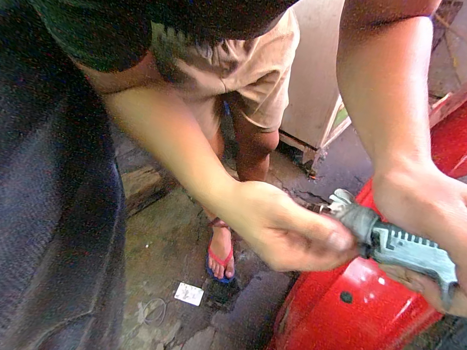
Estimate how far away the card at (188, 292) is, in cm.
86.2
